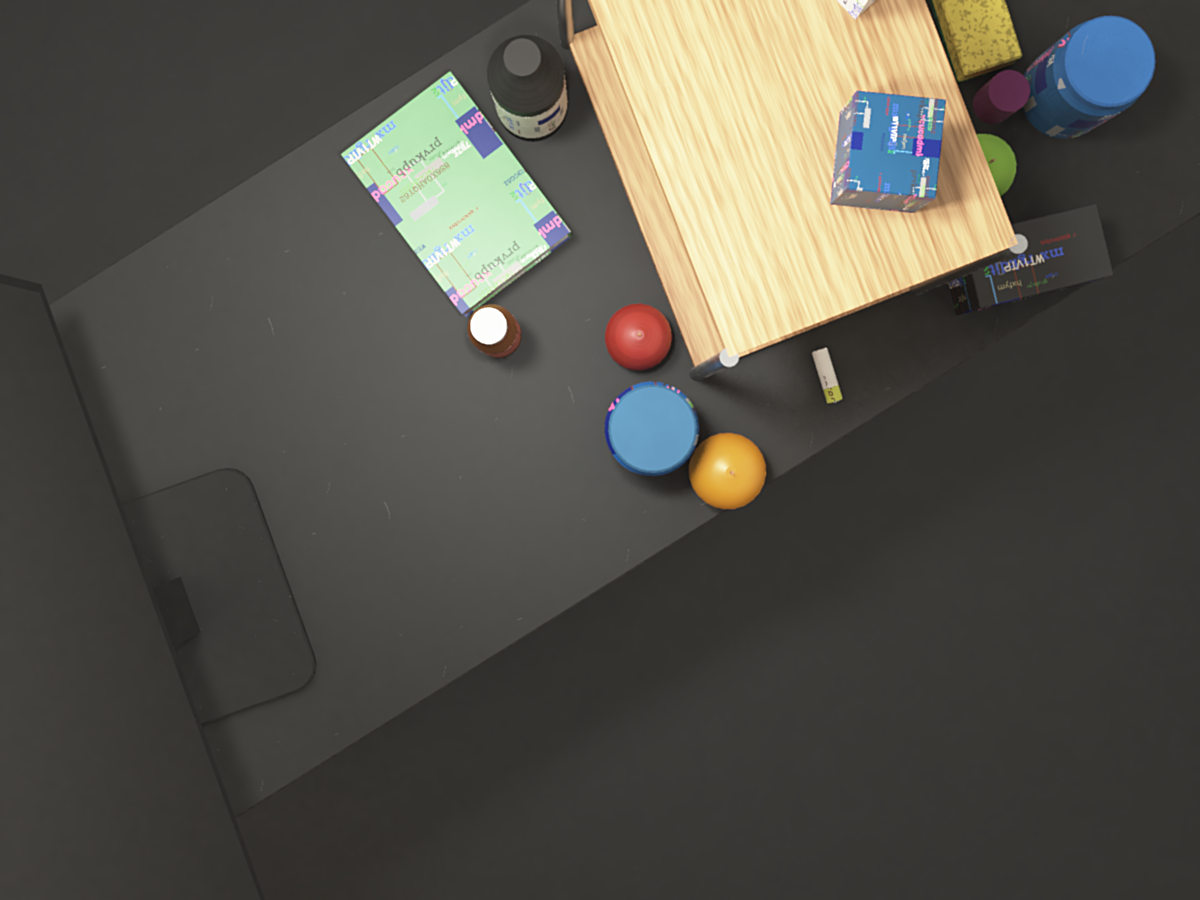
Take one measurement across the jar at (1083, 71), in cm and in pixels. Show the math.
Actual size ~ 8.0 cm
Edge pixels: (1061, 38), (1113, 116)
Size in the image = sqrt((1113 - 1061)**2 + (116 - 38)**2) = 94 px
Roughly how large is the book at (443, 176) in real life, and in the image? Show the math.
Actual size ~ 18.5 cm
Edge pixels: (395, 113), (519, 276)
Size in the image = sqrt((519 - 395)**2 + (276 - 113)**2) = 205 px
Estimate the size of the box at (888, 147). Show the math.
Actual size ~ 7.4 cm
Edge pixels: (882, 209), (894, 94)
Size in the image = sqrt((894 - 882)**2 + (209 - 94)**2) = 116 px
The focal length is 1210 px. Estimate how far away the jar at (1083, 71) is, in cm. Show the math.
Depth = focal length * actual size / size in the image = 1210 * 8.0 / 94 = 103.0 cm
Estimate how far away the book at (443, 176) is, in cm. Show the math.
Depth = focal length * actual size / size in the image = 1210 * 18.5 / 205 = 109.2 cm
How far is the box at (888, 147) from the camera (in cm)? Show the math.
Depth = focal length * actual size / size in the image = 1210 * 7.4 / 116 = 77.2 cm
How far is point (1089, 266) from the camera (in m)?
1.056
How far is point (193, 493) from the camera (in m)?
1.122
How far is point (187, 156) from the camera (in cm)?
179.5
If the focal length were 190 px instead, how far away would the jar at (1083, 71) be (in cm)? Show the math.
Depth = focal length * actual size / size in the image = 190 * 8.0 / 94 = 16.2 cm
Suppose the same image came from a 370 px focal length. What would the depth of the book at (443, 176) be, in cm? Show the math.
Depth = focal length * actual size / size in the image = 370 * 18.5 / 205 = 33.4 cm
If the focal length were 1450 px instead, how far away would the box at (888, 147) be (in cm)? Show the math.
Depth = focal length * actual size / size in the image = 1450 * 7.4 / 116 = 92.5 cm
